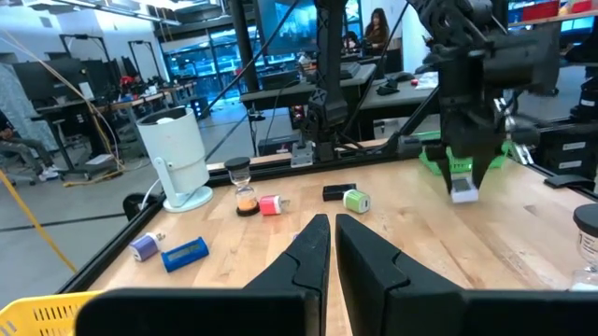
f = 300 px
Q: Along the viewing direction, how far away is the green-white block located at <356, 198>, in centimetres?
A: 48.7 centimetres
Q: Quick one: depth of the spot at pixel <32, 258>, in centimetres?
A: 217.8 centimetres
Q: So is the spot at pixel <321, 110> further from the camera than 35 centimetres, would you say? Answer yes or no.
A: Yes
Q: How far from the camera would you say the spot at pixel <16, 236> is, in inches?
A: 100.4 inches
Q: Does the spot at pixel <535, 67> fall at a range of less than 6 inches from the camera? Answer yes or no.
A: No
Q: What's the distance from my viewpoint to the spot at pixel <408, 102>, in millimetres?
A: 942 millimetres
